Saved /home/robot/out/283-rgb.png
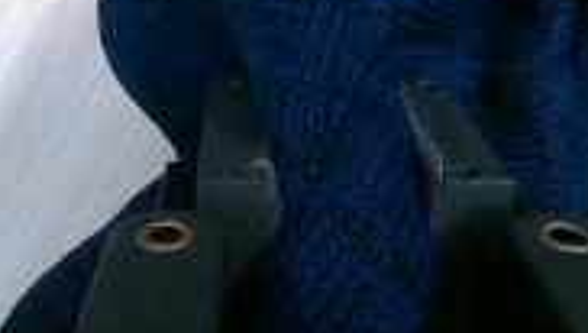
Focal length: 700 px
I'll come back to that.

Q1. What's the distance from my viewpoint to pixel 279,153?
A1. 8.7 cm

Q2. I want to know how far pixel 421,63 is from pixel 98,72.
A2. 20.6 cm

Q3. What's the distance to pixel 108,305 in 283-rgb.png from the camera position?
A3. 6.4 cm

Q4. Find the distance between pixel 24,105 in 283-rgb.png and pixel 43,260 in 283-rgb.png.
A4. 6.5 cm

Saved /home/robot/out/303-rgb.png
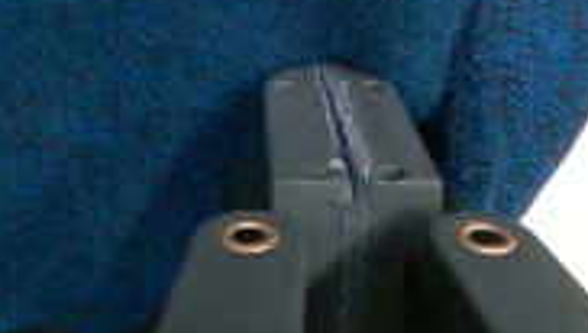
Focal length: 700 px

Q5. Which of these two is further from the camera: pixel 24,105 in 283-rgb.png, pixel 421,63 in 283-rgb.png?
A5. Pixel 24,105 in 283-rgb.png

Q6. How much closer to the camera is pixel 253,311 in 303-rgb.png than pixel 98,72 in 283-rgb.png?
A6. 23.4 cm

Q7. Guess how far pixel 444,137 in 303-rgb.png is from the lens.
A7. 9.8 cm

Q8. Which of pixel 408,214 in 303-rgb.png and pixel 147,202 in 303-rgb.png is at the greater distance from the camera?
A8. Pixel 147,202 in 303-rgb.png

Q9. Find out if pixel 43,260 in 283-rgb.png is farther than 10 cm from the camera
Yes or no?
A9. Yes

